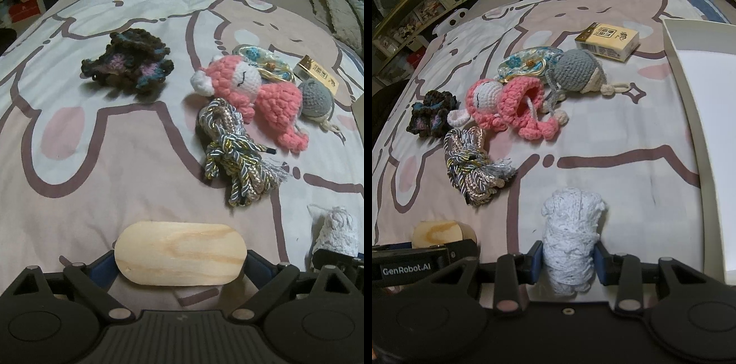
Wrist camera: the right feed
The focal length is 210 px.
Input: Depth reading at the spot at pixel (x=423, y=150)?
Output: 281 millimeters
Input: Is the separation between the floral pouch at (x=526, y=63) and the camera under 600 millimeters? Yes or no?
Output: yes
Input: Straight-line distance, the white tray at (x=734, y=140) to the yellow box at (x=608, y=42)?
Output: 187 millimeters
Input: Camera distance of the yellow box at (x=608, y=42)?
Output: 215 millimeters
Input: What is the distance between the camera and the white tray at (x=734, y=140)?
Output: 140 millimeters
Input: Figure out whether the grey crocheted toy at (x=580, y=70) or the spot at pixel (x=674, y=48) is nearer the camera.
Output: the spot at pixel (x=674, y=48)
